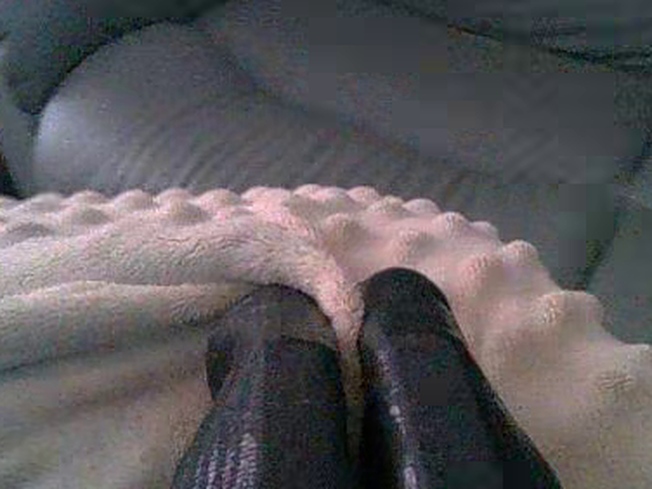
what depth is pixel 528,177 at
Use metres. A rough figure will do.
Roughly 0.68 m.

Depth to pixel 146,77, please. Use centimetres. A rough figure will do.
73 cm from the camera.

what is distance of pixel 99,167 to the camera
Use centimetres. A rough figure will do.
Pixel 99,167 sits about 69 cm away.

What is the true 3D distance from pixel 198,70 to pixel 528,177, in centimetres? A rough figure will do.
Close to 36 cm.

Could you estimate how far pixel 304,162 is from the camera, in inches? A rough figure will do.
It's 26 in away.

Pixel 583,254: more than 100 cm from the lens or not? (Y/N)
N

